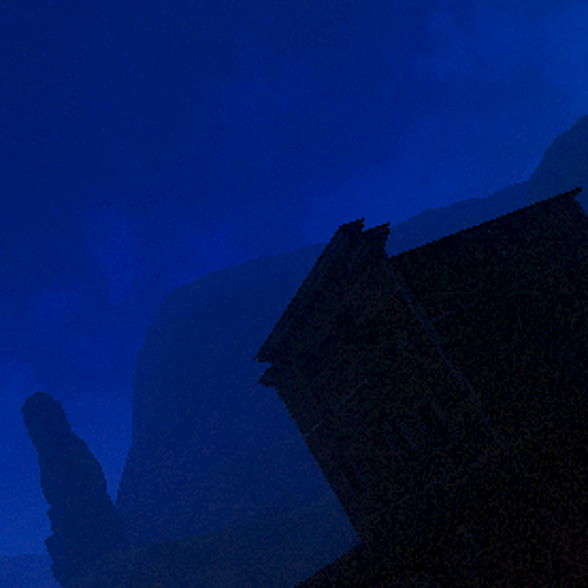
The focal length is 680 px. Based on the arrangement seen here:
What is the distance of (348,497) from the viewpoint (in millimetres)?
26126

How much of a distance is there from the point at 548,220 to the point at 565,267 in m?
1.76

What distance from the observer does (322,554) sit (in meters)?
58.3

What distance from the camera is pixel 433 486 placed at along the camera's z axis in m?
21.5

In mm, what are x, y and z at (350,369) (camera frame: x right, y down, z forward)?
(1873, 2758, 23471)

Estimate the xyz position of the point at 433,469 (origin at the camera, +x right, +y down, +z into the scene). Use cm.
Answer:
(433, 564, 2123)

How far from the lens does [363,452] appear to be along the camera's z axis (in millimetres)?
24307

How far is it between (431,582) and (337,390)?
745 cm

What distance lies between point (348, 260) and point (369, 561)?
30.6ft

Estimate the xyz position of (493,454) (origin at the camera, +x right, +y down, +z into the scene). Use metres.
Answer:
(5.43, 4.56, 18.87)

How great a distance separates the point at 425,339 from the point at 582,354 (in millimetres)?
8734

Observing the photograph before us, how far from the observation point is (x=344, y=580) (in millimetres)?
19995

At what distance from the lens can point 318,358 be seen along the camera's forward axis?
25.0 meters

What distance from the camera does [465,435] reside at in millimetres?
19623

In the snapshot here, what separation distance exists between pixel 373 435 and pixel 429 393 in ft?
12.5

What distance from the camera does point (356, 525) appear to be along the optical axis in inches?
1031

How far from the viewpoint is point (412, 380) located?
68.6ft
